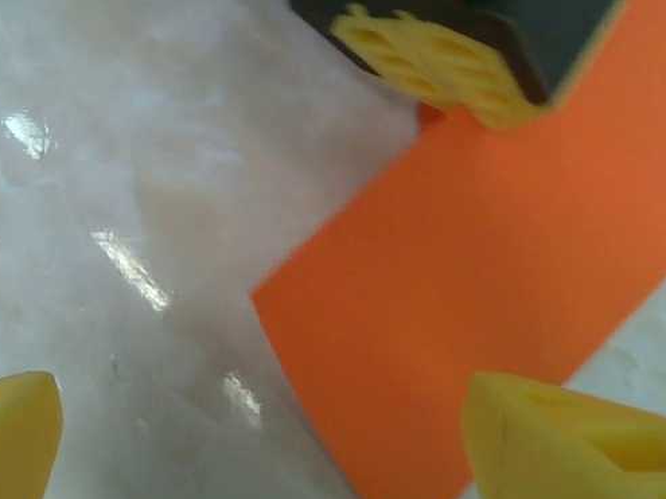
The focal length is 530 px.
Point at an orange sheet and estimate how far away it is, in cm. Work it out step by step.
Pixel: (497, 252)
Endpoints: (424, 135), (610, 332)
Size in the image = sqrt((610 - 424)^2 + (332 - 135)^2) = 271 px
Physical size ≈ 8.2 cm
Depth = focal length * physical size / size in the image = 530 * 8.2 / 271 = 16.0 cm
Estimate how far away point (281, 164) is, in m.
0.165
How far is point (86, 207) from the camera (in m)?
0.153
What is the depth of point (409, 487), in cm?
14.1
